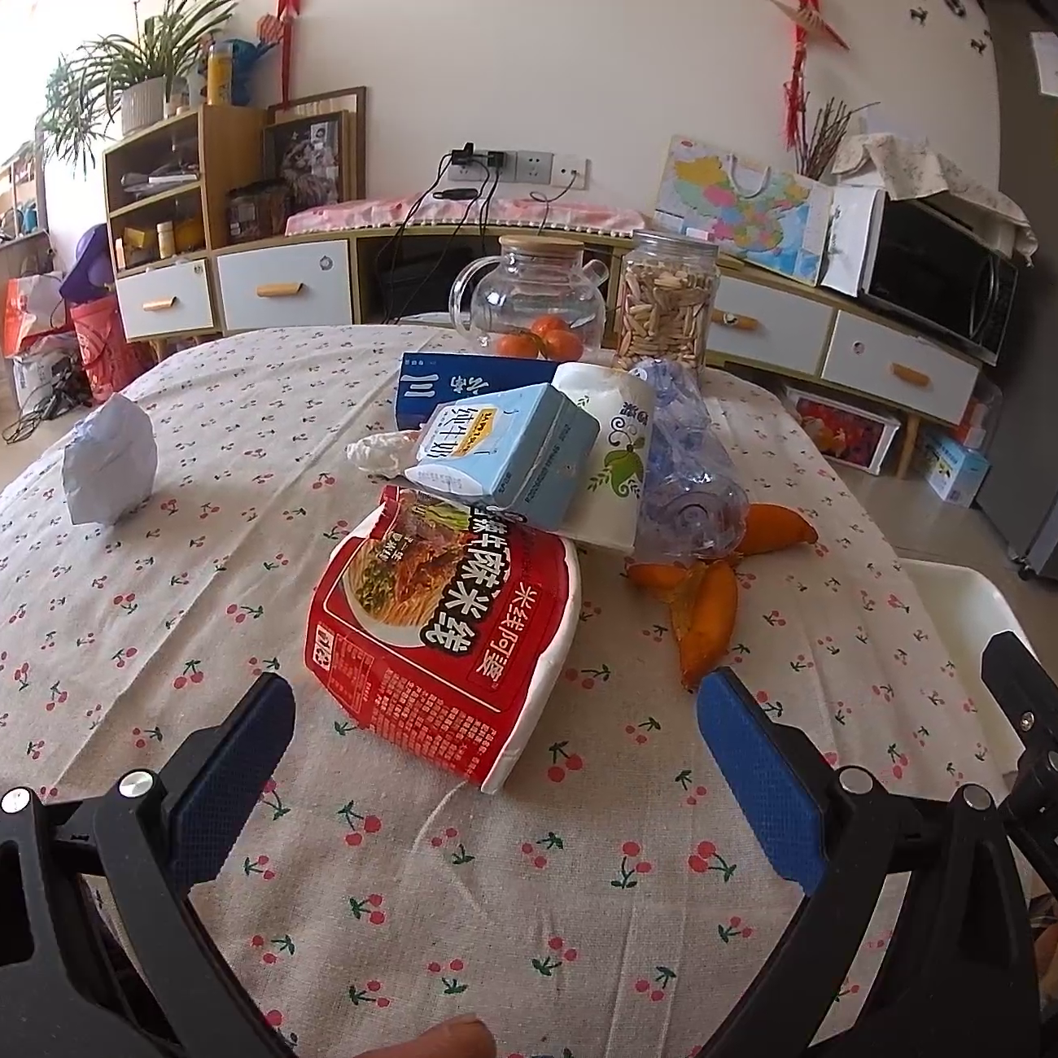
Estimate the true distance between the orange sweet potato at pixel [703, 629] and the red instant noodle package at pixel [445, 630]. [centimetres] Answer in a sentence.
The direct distance between the orange sweet potato at pixel [703, 629] and the red instant noodle package at pixel [445, 630] works out to 11.3 centimetres.
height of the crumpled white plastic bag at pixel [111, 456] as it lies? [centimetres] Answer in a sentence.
In this pose, the height of the crumpled white plastic bag at pixel [111, 456] is 6.4 centimetres.
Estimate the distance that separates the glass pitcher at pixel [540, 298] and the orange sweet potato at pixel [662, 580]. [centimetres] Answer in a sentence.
Measured in 3D, the distance from the glass pitcher at pixel [540, 298] to the orange sweet potato at pixel [662, 580] is 32.6 centimetres.
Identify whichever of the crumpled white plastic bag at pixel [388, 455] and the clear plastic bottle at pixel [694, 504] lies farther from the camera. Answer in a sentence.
Ranking the crumpled white plastic bag at pixel [388, 455] and the clear plastic bottle at pixel [694, 504] by depth, the farther comes out as the crumpled white plastic bag.
